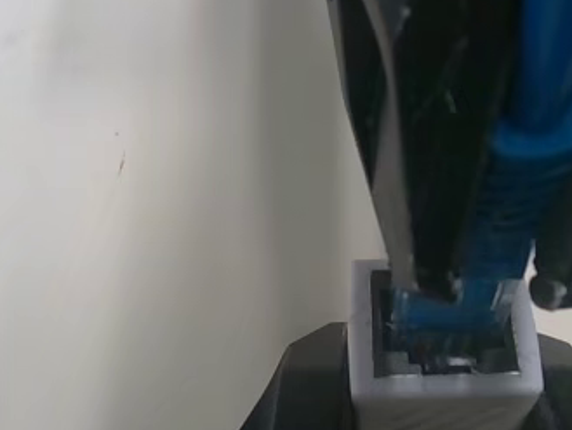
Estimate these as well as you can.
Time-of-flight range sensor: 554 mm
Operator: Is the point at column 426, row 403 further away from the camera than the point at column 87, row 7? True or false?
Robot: False
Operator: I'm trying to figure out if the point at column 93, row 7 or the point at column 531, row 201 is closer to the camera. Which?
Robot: The point at column 531, row 201
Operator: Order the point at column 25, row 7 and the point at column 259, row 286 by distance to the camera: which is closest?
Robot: The point at column 259, row 286
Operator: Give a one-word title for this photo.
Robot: Connection
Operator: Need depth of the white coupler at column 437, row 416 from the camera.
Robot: 0.074m
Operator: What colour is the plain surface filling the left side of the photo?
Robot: Off-white
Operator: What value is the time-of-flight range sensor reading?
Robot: The time-of-flight range sensor reads 554 mm.
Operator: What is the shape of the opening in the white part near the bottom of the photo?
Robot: The opening is roughly square.
